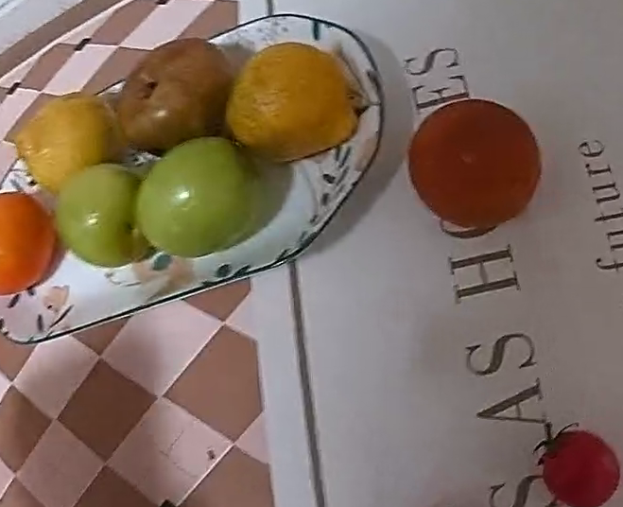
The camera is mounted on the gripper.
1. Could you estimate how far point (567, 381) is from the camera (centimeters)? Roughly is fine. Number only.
22
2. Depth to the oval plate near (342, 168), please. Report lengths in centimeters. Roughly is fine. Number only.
28
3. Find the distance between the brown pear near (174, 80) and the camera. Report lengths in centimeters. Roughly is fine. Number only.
28
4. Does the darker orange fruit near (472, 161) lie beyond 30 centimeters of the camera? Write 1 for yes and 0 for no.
0
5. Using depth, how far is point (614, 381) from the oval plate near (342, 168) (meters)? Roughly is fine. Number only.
0.16
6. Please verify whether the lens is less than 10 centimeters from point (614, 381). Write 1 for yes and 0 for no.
0
